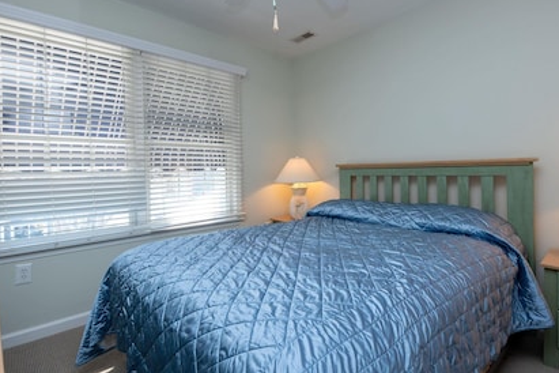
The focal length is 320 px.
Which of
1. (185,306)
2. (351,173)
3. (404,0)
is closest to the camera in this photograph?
(185,306)

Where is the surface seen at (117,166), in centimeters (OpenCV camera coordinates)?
(-122, -16, 248)

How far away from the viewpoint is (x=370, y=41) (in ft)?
9.26

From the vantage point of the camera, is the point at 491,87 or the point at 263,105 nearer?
the point at 491,87

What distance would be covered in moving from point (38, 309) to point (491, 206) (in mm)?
3098

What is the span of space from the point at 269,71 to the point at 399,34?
1.37 metres

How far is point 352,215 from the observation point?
7.64 feet

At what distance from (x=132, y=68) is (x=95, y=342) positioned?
188cm

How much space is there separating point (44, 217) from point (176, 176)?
93cm

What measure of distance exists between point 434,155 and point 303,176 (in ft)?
3.94

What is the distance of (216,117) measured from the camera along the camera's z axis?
2992mm

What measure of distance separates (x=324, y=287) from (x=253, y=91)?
8.36ft

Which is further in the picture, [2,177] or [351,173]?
[351,173]

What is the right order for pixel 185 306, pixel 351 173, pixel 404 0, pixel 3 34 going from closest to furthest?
pixel 185 306 < pixel 3 34 < pixel 404 0 < pixel 351 173

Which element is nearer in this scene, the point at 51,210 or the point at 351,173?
the point at 51,210

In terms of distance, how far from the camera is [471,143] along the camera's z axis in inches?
88.7

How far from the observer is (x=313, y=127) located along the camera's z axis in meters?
3.41

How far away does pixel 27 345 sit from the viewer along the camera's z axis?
217 cm

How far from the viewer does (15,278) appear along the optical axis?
2.15 metres

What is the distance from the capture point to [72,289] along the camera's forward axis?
236cm

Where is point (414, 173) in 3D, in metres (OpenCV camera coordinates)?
(1.08, -0.11, 2.49)

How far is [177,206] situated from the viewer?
9.20ft

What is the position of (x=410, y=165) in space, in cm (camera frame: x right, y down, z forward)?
(106, -18, 251)
